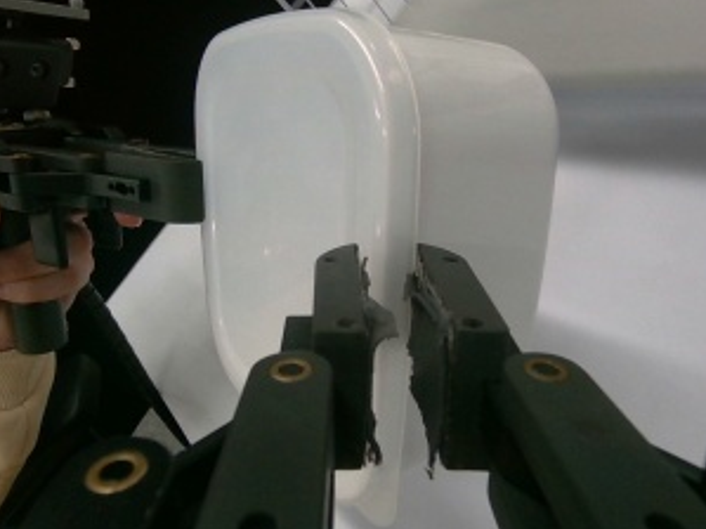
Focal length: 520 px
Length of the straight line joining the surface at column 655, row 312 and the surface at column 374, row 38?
6.3 inches
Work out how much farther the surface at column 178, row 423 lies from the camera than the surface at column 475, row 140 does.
9.3 inches
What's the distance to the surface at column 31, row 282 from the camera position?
9.5 inches
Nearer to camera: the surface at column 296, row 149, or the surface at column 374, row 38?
the surface at column 374, row 38
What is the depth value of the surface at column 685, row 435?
6.8 inches
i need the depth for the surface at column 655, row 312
7.8 inches
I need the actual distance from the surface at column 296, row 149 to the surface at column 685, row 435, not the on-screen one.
6.2 inches
